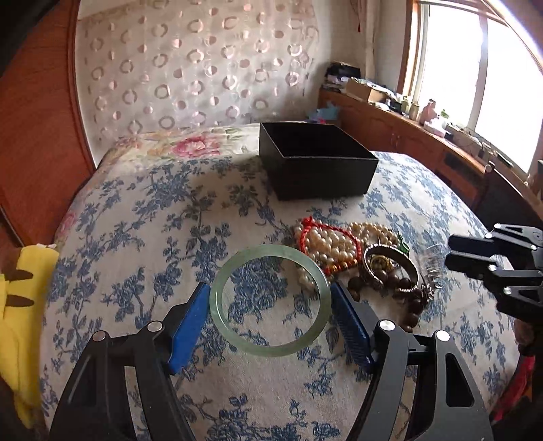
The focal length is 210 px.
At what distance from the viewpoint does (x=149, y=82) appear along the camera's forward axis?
4.202ft

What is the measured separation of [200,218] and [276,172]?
0.10 m

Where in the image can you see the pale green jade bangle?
(269, 300)

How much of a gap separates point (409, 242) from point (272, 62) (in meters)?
2.10

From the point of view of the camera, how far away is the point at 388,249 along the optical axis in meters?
0.18

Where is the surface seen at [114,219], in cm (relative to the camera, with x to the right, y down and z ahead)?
(-19.5, -1.4, 20.7)

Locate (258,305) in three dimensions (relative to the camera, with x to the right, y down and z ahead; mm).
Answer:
(-10, 57, 152)

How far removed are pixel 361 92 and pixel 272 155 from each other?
1.78m

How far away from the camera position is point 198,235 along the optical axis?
0.20 metres

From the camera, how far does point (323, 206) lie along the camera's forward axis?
0.789ft

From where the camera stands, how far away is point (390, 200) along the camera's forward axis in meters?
0.26

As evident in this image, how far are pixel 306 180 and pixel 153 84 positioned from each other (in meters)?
2.00

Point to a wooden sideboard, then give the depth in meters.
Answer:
[424, 142], 1.010 meters

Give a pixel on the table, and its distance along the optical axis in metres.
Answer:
[142,210], 0.220 metres

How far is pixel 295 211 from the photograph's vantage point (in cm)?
23.1

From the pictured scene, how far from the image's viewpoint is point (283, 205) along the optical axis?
237 millimetres

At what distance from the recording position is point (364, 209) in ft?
0.80

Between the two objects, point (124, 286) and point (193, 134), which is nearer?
point (124, 286)

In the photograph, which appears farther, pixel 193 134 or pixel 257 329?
pixel 193 134

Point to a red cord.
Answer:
(331, 248)

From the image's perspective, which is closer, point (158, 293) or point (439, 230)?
point (158, 293)

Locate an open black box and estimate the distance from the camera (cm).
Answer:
(315, 165), 21.2 cm
